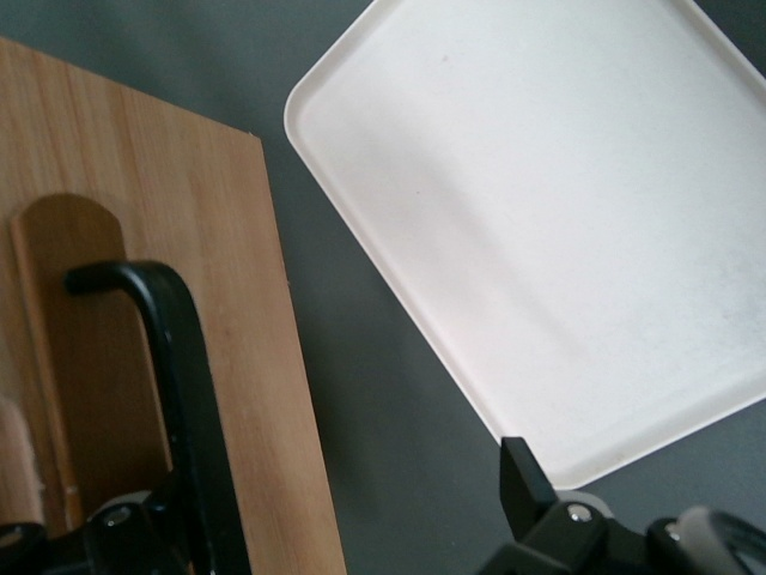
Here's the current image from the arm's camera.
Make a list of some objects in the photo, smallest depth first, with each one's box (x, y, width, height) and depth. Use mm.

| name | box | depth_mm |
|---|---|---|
| wooden board | [11, 194, 158, 340] | 134 |
| wooden board | [0, 41, 345, 533] | 192 |
| white plastic tray | [286, 0, 480, 488] | 327 |

